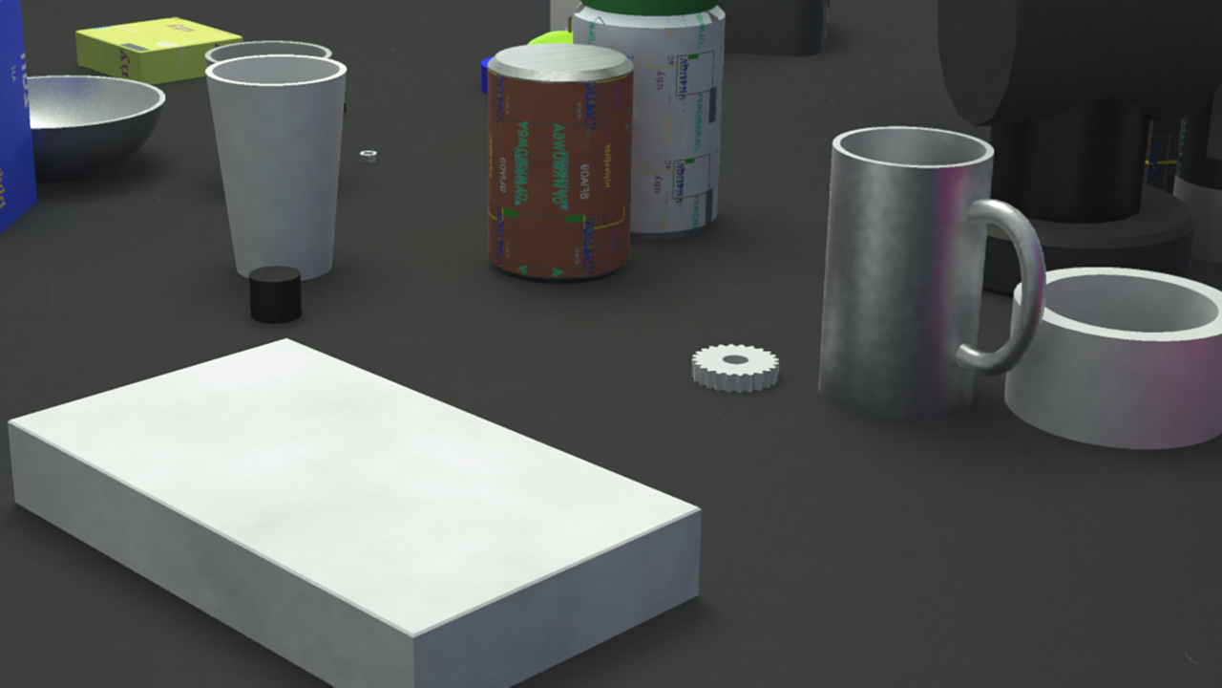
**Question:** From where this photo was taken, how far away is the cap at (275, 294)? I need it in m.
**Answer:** 0.951 m

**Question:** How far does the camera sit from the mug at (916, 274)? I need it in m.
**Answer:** 0.832 m

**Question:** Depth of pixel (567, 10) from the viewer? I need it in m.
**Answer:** 1.481 m

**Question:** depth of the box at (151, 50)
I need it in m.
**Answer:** 1.405 m

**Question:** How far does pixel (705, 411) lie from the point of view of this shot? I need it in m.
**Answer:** 0.863 m

